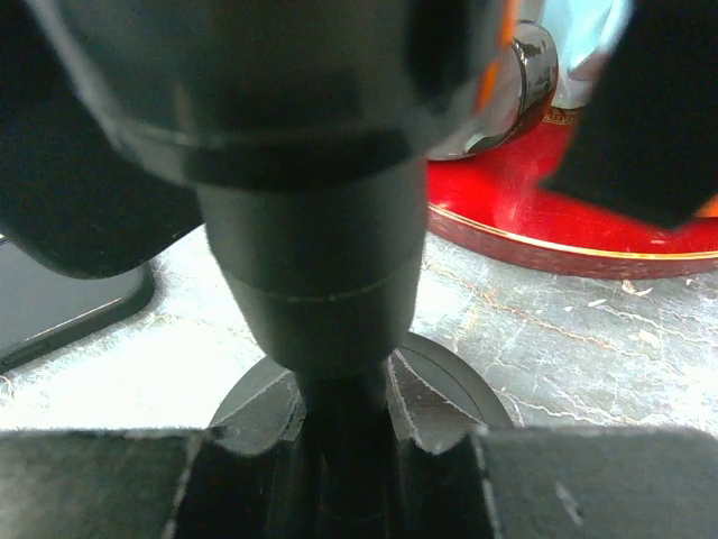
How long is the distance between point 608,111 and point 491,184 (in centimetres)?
16.7

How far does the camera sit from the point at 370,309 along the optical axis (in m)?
0.06

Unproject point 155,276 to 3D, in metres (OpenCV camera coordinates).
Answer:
(-0.099, 0.003, 0.214)

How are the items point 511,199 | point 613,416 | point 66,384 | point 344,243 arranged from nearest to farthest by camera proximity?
1. point 344,243
2. point 613,416
3. point 66,384
4. point 511,199

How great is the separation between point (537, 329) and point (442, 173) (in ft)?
0.32

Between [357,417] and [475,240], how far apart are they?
0.426 feet

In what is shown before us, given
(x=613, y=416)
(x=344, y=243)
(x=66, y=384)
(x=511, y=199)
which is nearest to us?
(x=344, y=243)

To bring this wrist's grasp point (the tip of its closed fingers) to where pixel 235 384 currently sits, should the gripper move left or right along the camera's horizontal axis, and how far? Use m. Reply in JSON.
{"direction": "left", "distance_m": 0.047}

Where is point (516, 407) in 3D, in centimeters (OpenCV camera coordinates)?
(6.1, 5.2, 16.6)

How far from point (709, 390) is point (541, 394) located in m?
0.06

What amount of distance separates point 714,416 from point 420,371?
0.442ft

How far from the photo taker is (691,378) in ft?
0.55

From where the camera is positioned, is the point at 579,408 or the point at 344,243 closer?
the point at 344,243

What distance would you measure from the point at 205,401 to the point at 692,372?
192mm

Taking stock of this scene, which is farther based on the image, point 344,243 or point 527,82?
point 527,82

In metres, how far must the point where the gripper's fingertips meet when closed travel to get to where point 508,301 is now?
0.08

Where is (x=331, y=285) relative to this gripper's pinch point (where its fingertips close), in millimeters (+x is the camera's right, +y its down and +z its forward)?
(-1, -19, -93)

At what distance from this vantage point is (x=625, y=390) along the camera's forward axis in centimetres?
16.7

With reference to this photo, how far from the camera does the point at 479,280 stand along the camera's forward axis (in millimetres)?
199

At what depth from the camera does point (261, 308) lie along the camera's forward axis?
61 mm

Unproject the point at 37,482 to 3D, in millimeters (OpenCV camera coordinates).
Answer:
(-23, 15, 31)

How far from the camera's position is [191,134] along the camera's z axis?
39mm

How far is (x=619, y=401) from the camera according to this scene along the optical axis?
0.16 m

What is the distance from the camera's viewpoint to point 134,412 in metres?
0.17

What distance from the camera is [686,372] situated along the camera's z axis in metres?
0.17

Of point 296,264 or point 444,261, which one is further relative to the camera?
point 444,261

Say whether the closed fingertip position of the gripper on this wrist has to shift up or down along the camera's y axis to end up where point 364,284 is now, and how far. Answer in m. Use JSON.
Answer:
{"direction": "up", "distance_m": 0.019}
